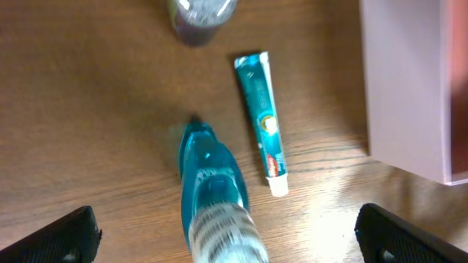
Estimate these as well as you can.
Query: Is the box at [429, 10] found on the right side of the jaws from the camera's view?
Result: Yes
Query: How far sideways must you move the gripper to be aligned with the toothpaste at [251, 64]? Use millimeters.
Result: 21 mm to the right
